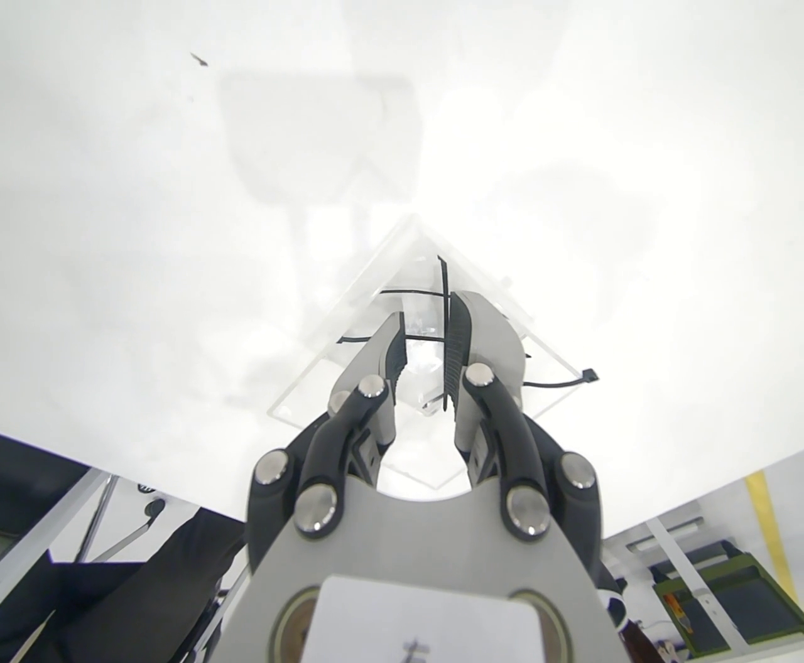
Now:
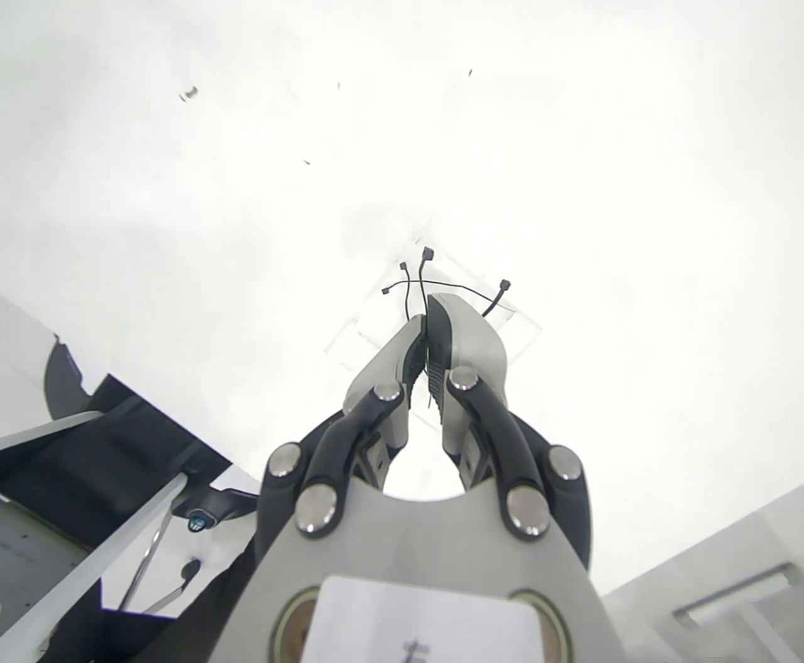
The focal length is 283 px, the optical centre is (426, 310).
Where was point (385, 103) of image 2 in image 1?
out of view
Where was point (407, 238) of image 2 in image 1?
[396, 226]
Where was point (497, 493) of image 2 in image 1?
on the gripper
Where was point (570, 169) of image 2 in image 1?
[648, 130]
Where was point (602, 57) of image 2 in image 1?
out of view
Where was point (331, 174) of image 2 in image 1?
[254, 97]
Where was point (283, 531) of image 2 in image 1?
on the gripper
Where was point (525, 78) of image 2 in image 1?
out of view
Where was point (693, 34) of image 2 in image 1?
out of view
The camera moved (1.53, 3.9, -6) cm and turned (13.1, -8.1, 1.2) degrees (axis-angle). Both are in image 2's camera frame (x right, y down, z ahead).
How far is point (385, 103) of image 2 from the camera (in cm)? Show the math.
In image 1: out of view, so can't triangulate
Depth by eye ≈ 16.8 cm
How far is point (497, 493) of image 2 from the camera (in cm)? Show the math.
In image 1: it moves with the camera, so can't triangulate
Depth by eye ≈ 6.1 cm
